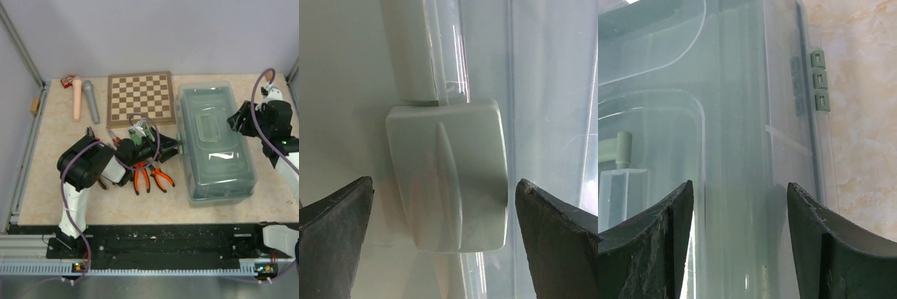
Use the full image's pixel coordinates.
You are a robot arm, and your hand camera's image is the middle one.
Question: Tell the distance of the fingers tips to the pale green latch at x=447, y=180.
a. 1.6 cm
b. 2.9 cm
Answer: a

